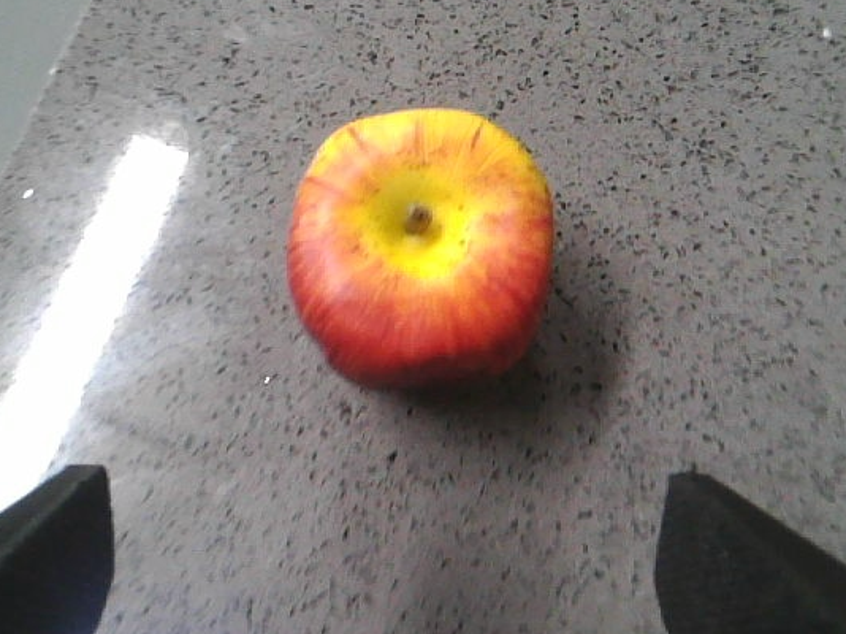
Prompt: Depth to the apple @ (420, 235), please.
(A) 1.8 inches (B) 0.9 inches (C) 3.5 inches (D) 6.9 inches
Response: (D) 6.9 inches

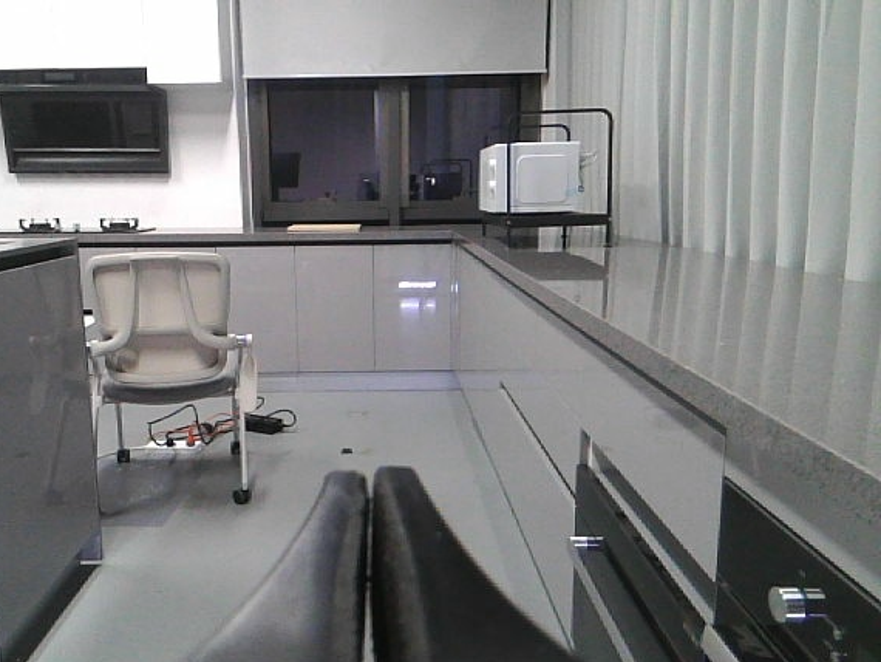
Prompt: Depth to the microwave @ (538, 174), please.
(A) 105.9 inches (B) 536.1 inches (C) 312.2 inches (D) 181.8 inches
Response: (A) 105.9 inches

